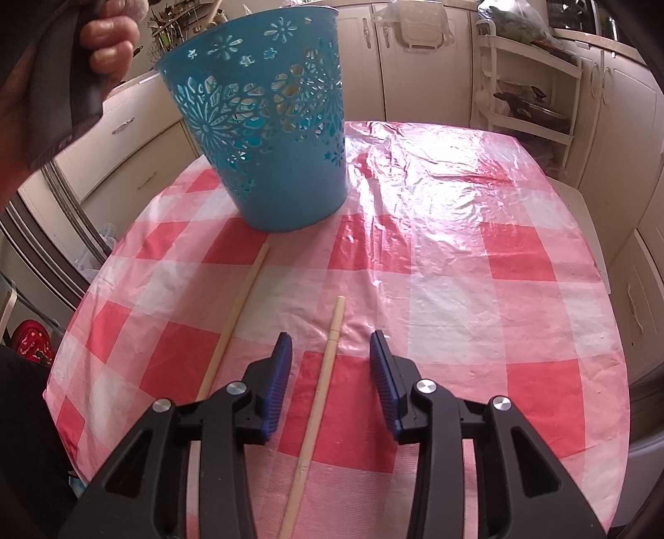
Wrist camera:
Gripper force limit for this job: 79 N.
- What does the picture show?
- A gripper reaches over a kitchen table with a red and white checked cover, where two thin wooden sticks lie near a teal basket.
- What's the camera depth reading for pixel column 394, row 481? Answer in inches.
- approximately 3.3 in
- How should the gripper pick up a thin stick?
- Pinch it gently around the middle.
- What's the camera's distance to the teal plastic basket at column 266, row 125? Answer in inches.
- approximately 5.0 in
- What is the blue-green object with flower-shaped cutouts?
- It is a plastic basket.
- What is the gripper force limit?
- The gripper force limit is 79 N.
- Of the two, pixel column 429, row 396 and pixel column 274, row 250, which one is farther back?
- pixel column 274, row 250
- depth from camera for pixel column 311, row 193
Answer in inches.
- approximately 7.0 in
